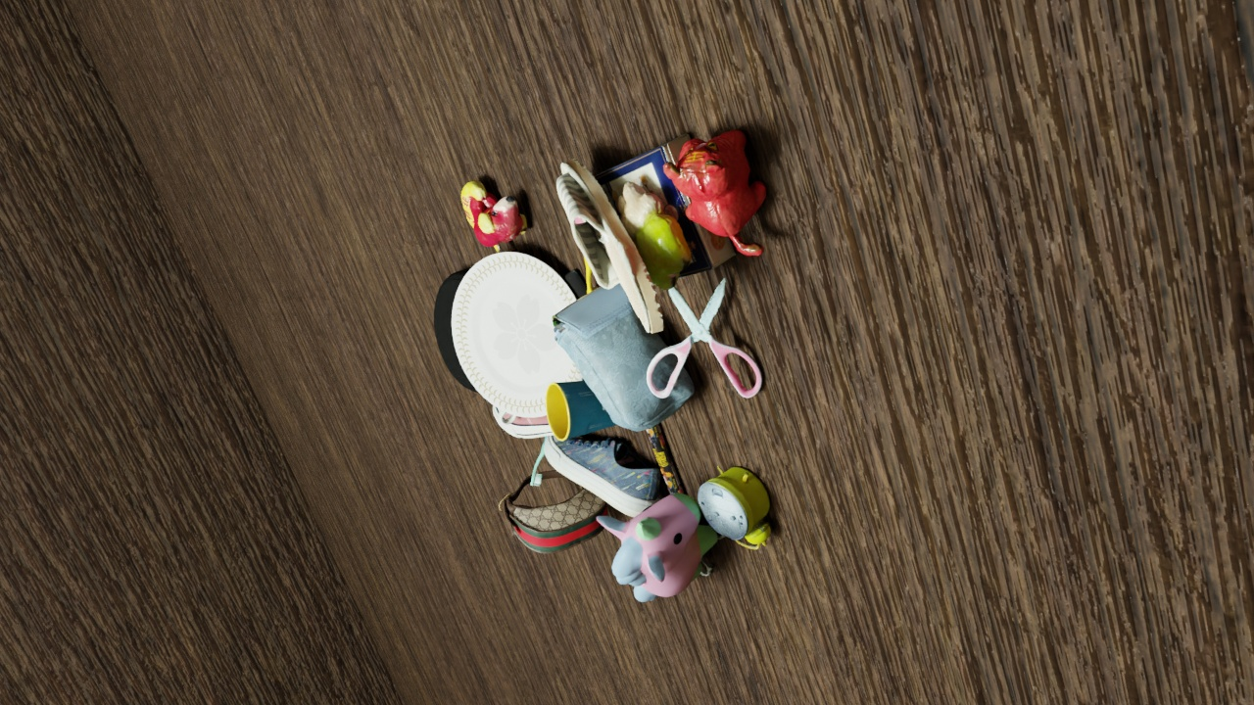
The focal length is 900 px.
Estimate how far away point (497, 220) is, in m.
1.247
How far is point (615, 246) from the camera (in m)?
0.973
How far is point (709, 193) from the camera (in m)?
0.850
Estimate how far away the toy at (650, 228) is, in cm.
97.3
